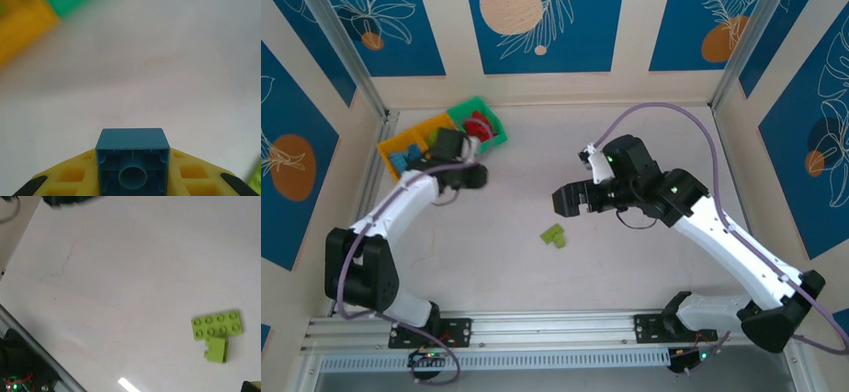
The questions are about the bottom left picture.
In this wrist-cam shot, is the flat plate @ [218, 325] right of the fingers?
yes
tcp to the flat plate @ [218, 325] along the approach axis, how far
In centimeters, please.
about 21.3 cm
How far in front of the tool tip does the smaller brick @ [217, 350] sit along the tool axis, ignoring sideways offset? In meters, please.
about 0.178 m
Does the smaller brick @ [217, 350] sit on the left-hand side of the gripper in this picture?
no
